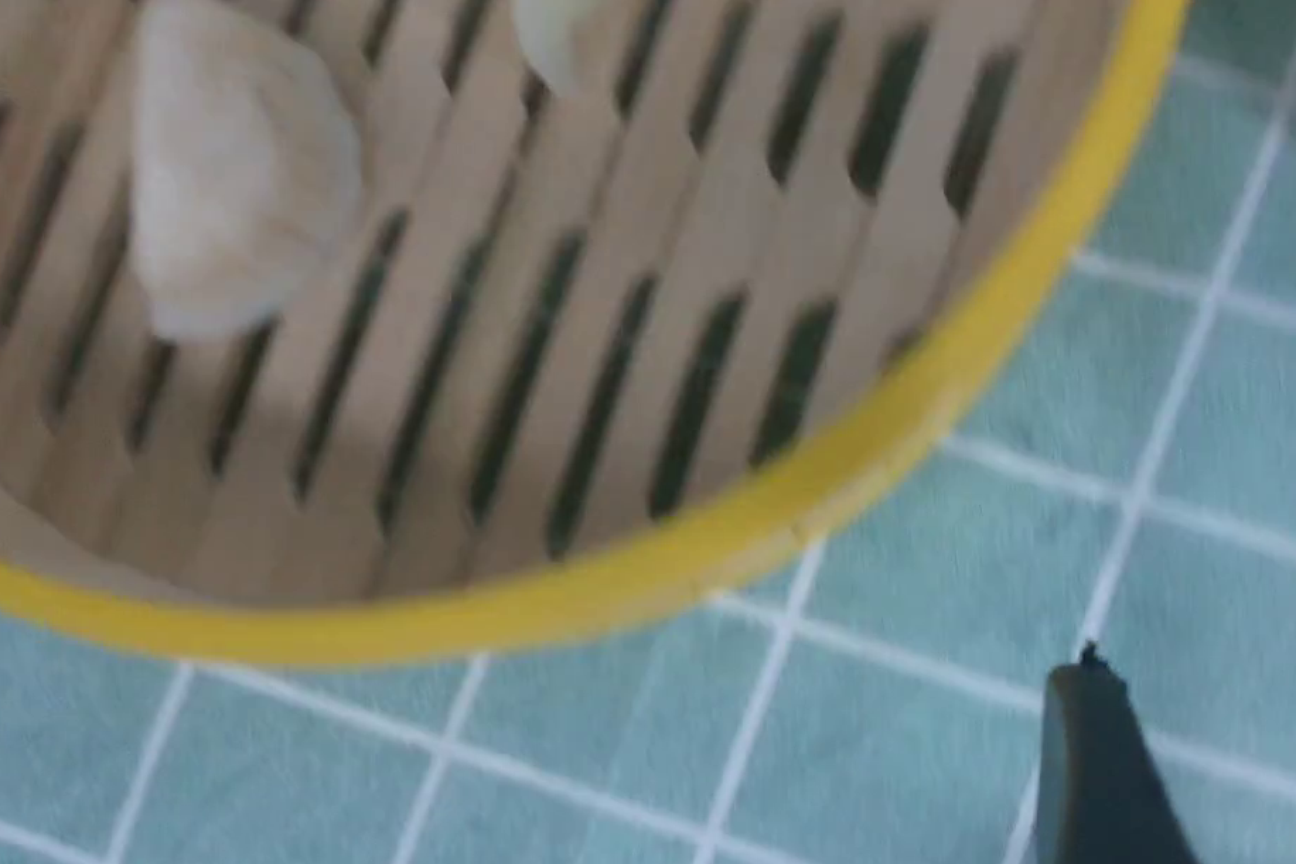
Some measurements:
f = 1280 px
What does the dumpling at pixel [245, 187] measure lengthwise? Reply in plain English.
That's around 50 mm.
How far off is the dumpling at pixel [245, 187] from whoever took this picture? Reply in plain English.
Depth: 196 mm.
